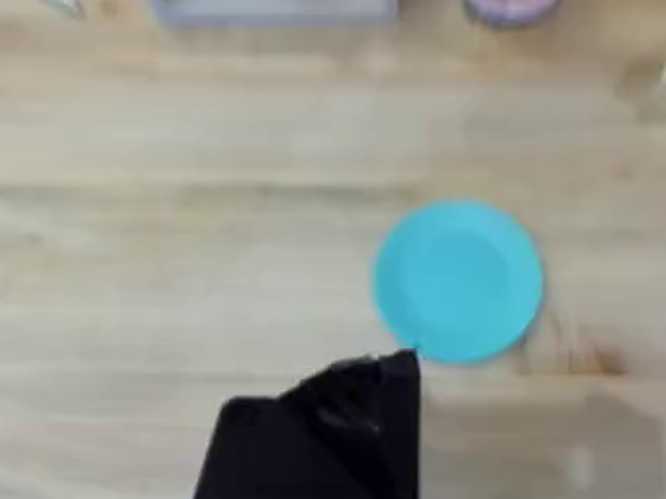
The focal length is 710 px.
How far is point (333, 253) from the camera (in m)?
0.499
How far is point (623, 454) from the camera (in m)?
0.466
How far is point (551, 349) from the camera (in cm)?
48.1
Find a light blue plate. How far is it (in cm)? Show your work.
Pixel: (457, 272)
Edges: (375, 281), (541, 281)
Size in pixels = 541 - 375 = 166 px
True size ≈ 11.3 cm
Distance = focal length * true size / size in pixels = 710 * 11.3 / 166 = 48.3 cm
